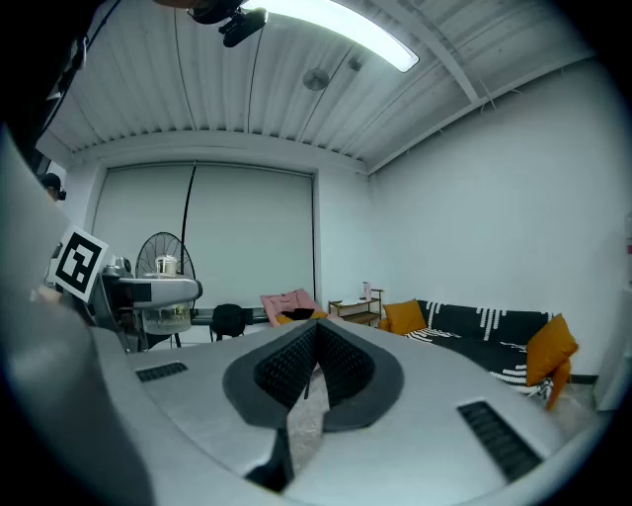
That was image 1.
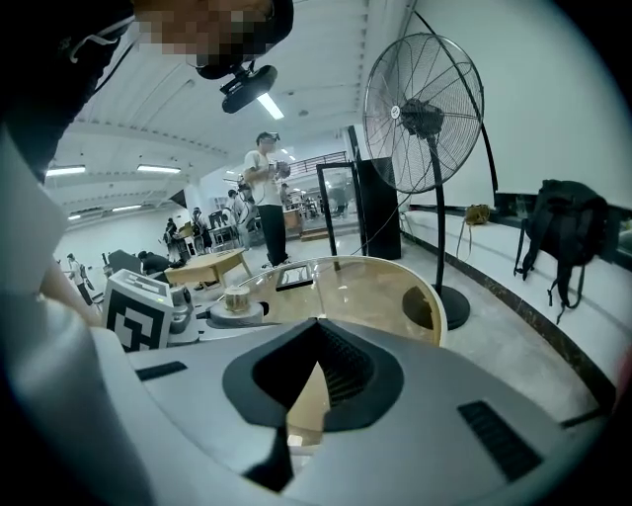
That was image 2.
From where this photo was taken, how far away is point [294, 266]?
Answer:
That's 0.6m.
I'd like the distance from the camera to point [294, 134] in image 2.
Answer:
About 3.6m from the camera.
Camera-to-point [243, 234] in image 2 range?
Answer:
Maybe 3.6m.
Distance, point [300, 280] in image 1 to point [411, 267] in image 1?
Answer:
Close to 1.6m.
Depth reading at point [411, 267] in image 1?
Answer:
The depth is 1.9m.
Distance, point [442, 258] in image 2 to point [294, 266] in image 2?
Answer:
0.8m or so.
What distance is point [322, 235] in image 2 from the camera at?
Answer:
3.5m, roughly.
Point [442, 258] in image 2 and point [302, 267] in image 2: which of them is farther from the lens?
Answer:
Point [442, 258] in image 2 is further away.
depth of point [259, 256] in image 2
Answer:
It's about 2.9m away.
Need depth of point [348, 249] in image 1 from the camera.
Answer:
Point [348, 249] in image 1 sits about 2.2m away.
